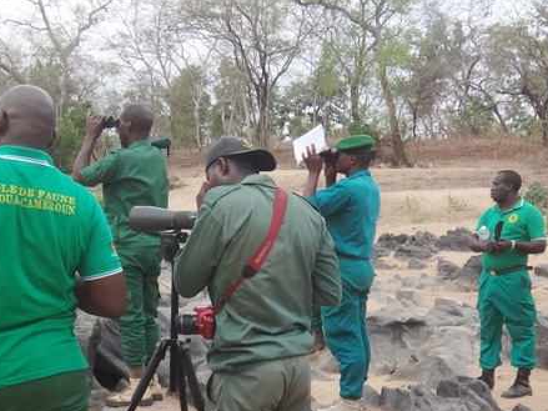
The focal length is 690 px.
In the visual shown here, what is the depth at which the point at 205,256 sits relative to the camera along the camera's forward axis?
2.25m

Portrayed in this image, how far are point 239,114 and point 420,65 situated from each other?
11.1 m

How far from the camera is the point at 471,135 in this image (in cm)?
3200

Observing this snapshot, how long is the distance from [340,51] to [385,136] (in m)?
4.04

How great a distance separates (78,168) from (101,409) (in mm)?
1542

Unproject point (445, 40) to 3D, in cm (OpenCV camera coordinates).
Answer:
(847, -810, 3483)

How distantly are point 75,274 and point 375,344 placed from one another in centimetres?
450

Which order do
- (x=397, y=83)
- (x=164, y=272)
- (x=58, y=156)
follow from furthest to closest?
1. (x=397, y=83)
2. (x=58, y=156)
3. (x=164, y=272)

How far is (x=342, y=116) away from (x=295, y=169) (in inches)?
580

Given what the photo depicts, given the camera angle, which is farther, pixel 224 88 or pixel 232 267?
pixel 224 88

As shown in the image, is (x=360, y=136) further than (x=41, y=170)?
Yes

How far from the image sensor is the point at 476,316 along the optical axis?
24.3ft

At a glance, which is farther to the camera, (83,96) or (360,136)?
(83,96)

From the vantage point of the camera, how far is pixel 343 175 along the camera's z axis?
4511 mm

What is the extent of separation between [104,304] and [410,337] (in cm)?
456

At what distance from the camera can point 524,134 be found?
29.4 metres

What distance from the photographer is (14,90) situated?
213 centimetres

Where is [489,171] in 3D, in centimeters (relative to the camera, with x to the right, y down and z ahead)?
(667, -103, 2135)

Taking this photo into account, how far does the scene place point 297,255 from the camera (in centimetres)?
233

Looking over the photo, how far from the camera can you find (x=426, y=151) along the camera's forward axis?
29027mm

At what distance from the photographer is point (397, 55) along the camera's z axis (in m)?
24.3

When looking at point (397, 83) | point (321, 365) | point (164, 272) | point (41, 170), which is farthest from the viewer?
point (397, 83)

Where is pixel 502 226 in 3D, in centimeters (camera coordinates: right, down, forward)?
(161, 15, 483)
